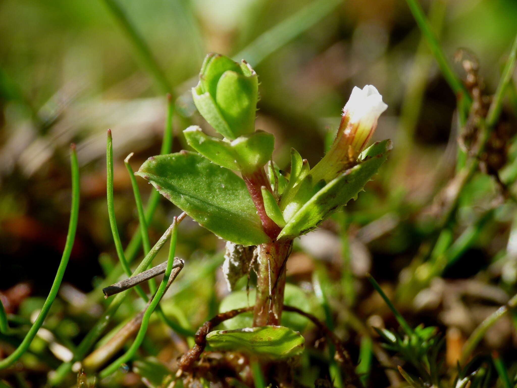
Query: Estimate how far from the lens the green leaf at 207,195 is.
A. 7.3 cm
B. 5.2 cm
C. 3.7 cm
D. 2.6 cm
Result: A. 7.3 cm
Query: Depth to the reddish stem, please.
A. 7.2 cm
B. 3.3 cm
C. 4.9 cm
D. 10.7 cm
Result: A. 7.2 cm
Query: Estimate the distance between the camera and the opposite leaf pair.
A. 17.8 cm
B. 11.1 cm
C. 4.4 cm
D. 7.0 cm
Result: D. 7.0 cm
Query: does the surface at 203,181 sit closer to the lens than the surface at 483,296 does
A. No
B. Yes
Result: B. Yes
